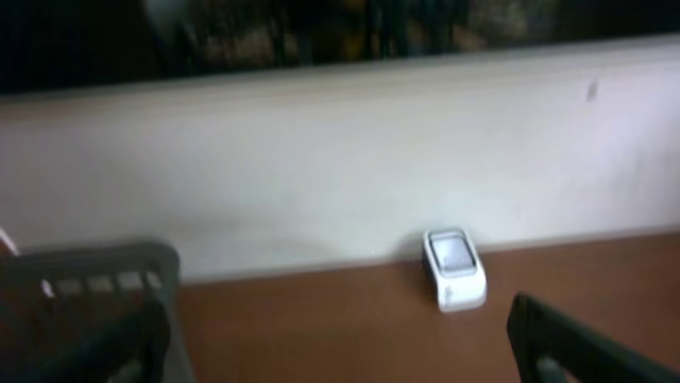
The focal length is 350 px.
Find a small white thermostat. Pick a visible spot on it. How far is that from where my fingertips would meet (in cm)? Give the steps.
Where the fingertips would meet: at (338, 314), depth ≈ 9.5 cm
Small white thermostat: at (452, 264), depth ≈ 63.4 cm
Ahead = object depth − fingertip depth = 63.4 − 9.5 = 53.9 cm
Right of the fingertips ≈ 20.4 cm
Down from the fingertips ≈ 9.8 cm
Straight-line distance = √(ahead² + right² + down²) = √(53.9² + 20.4² + 9.8²) = 58.5 cm
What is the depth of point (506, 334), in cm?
57.7
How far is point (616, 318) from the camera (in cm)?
58.8
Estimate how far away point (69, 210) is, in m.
0.618
